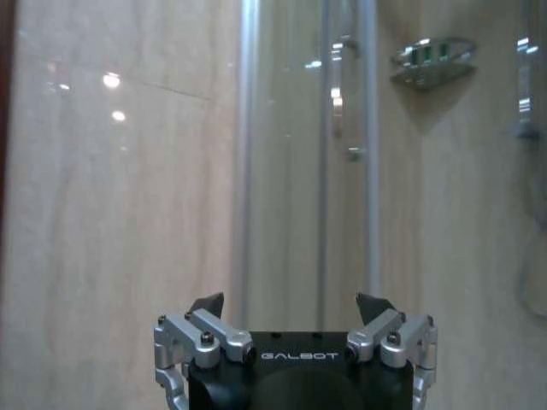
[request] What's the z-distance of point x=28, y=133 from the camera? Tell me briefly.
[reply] Point x=28, y=133 lies at roughly 62.4 cm from the camera.
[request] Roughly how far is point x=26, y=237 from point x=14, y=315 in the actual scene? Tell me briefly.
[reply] In the real scene, point x=26, y=237 and point x=14, y=315 are separated by 12.8 cm, point to point.
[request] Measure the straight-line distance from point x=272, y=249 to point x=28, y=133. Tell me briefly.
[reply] The vector from point x=272, y=249 to point x=28, y=133 has a length of 63.3 cm.
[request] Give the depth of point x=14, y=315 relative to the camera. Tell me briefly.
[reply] The distance from the camera to point x=14, y=315 is 60.3 cm.
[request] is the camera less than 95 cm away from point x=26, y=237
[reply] yes
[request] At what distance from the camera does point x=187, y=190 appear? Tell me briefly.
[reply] From the viewpoint of this photo, point x=187, y=190 is 76.9 cm away.
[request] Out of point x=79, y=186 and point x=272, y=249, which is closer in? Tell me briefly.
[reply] Between point x=79, y=186 and point x=272, y=249, the lens is nearest to point x=79, y=186.
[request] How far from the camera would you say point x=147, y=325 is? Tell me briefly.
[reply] Point x=147, y=325 is at a depth of 71.2 cm.
